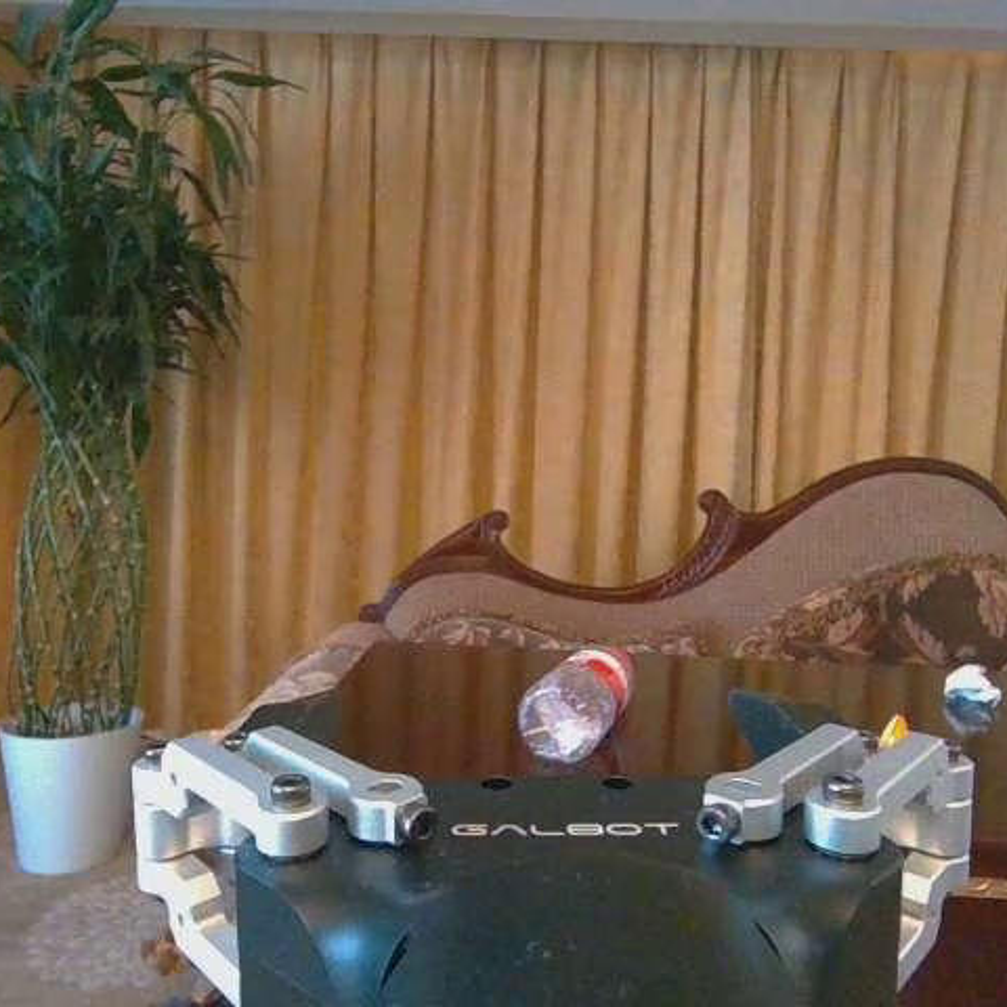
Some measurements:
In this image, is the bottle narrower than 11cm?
Yes.
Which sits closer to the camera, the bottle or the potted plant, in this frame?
The bottle.
